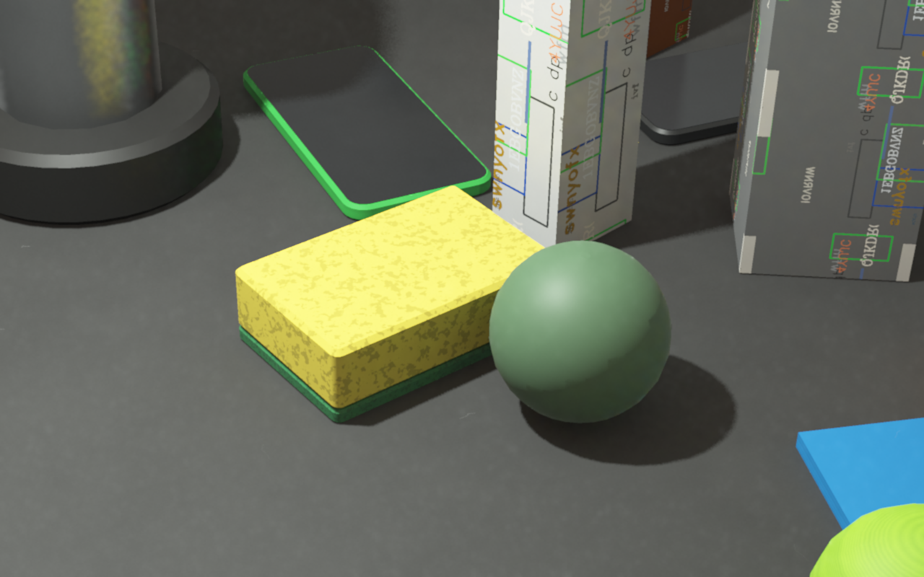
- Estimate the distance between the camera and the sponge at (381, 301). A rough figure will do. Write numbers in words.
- sixty-five centimetres
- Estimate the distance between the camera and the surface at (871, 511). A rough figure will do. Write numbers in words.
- fifty-nine centimetres
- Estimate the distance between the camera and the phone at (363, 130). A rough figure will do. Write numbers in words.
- eighty centimetres
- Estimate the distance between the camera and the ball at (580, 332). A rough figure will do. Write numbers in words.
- sixty centimetres
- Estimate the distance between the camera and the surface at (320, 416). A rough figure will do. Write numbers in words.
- sixty-four centimetres
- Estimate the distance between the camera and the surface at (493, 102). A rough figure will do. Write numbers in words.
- eighty-five centimetres
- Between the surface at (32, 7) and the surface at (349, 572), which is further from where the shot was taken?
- the surface at (32, 7)
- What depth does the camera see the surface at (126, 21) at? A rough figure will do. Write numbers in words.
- seventy-three centimetres
